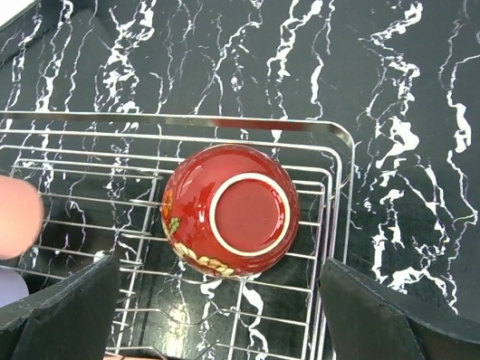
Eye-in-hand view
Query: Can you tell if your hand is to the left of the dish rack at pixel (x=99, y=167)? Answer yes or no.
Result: No.
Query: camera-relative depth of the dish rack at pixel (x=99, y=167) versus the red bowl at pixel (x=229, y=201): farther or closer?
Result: Farther.
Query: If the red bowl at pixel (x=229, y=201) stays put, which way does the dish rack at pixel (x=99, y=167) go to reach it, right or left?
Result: Right.
